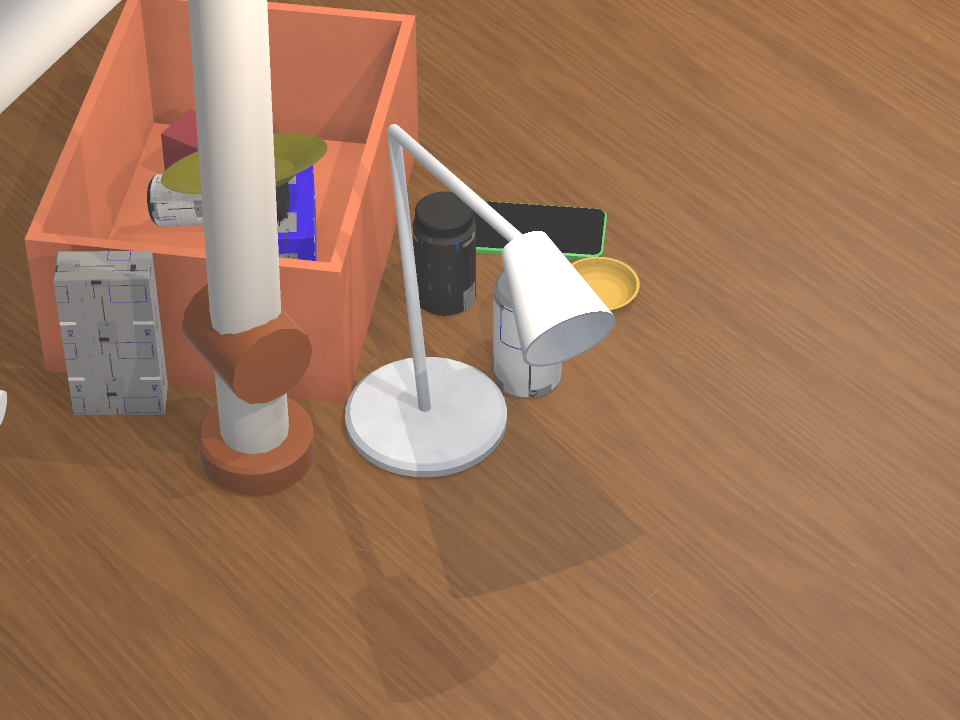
Q1. Depth reading at the box at [111, 332]?
Options: 8.0 feet | 5.4 feet
A1. 8.0 feet

Q2. Depth reading at the spot at [63, 366]?
Options: 35.1 feet | 8.4 feet | 17.1 feet
A2. 8.4 feet

Q3. Depth reading at the jar at [445, 253]?
Options: 1.8 feet | 0.9 feet | 8.4 feet | 3.9 feet
A3. 8.4 feet

Q4. Depth reading at the spot at [338, 45]?
Options: 15.5 feet | 8.9 feet | 5.1 feet | 3.0 feet
A4. 8.9 feet

Q5. Depth reading at the spot at [301, 635]?
Options: 14.7 feet | 7.6 feet
A5. 7.6 feet

Q6. Depth reading at the spot at [574, 490]?
Options: 4.7 feet | 8.0 feet
A6. 8.0 feet

Q7. What's the distance from my viewpoint to the spot at [98, 59]?
Options: 9.6 feet | 19.6 feet | 4.7 feet
A7. 9.6 feet

